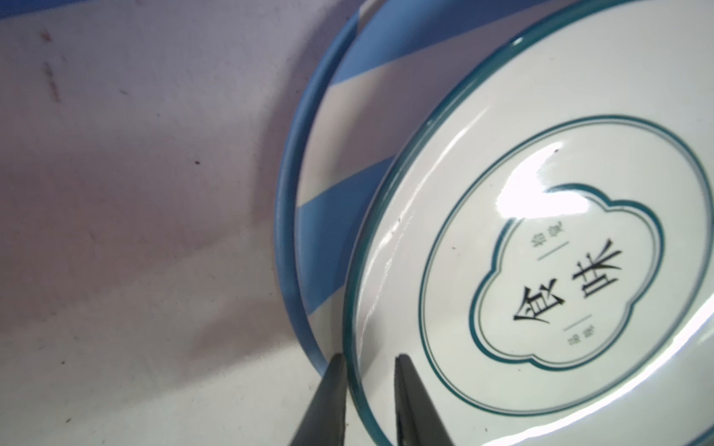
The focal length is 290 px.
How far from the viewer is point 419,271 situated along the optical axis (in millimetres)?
106

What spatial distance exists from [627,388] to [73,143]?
244 mm

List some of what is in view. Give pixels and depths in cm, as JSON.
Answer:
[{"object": "green-rimmed plate", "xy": [580, 269], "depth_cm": 11.6}, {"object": "blue-white striped plate", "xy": [335, 135], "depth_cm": 9.6}]

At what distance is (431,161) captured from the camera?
91mm

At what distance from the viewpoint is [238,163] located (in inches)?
3.90

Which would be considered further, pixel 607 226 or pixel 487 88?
pixel 607 226

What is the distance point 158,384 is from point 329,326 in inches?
2.58

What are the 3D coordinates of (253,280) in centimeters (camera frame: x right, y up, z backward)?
(-3.9, -2.0, -11.1)

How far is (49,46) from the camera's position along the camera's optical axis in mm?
80

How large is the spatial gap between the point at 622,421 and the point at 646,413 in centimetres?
1.3

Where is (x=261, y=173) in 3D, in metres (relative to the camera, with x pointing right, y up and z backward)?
(-0.033, 0.016, -0.102)

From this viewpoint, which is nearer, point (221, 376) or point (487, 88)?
point (487, 88)

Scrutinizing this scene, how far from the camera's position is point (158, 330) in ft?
0.351

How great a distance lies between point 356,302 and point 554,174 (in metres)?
0.084

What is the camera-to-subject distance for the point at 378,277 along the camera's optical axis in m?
0.104

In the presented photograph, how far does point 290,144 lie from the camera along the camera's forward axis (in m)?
0.098

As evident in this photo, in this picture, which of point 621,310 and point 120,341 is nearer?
point 120,341

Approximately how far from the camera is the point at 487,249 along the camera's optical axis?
0.352 feet
